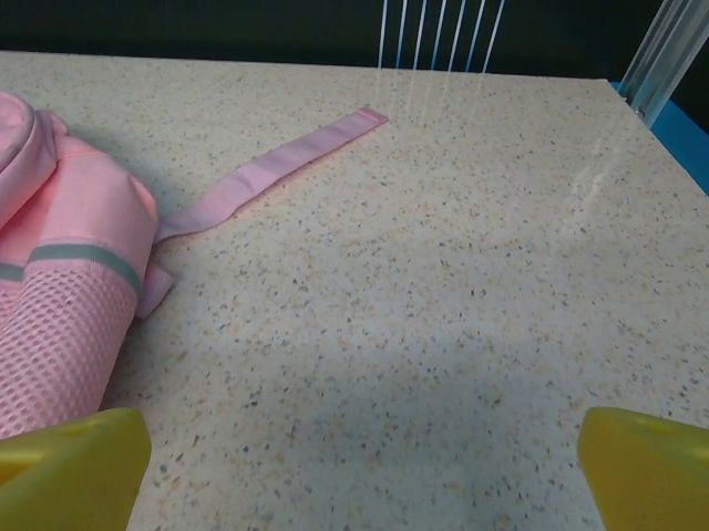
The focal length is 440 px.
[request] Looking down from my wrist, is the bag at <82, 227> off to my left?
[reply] Yes.
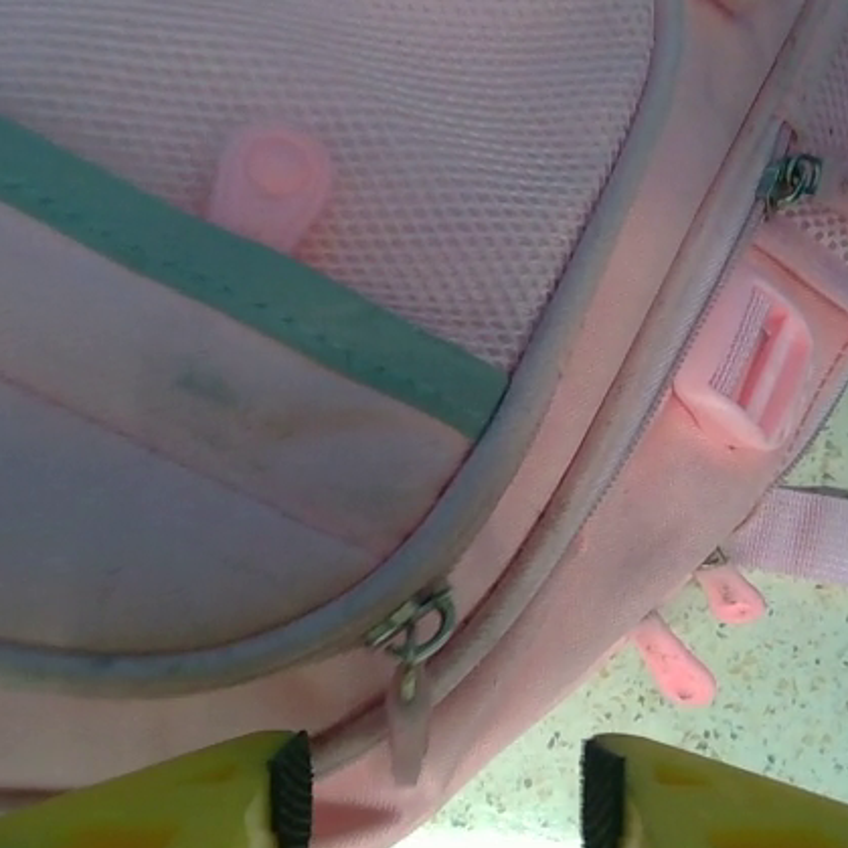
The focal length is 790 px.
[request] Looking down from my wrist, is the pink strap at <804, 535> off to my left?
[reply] No.
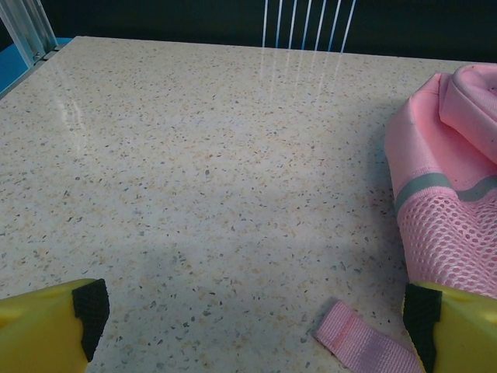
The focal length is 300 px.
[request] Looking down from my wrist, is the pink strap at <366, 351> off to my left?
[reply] No.
